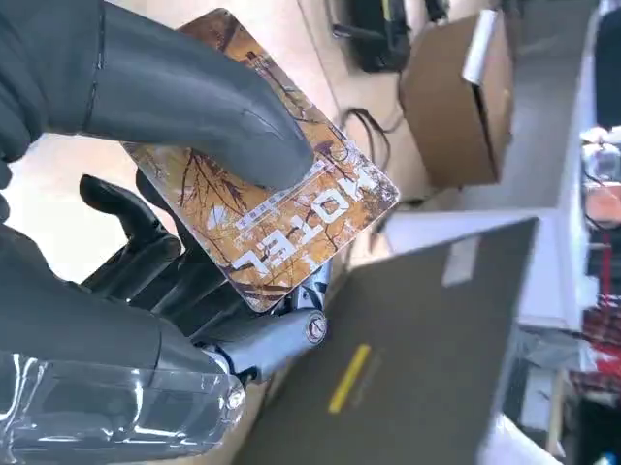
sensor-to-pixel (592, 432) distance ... 101.7 inches
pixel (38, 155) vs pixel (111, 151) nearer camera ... pixel (38, 155)
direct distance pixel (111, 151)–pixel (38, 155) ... 2.1 inches
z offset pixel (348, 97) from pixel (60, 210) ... 11.6 inches
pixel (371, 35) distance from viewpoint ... 20.7 inches
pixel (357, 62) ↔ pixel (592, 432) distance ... 116.8 inches
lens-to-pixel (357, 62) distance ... 23.0 inches
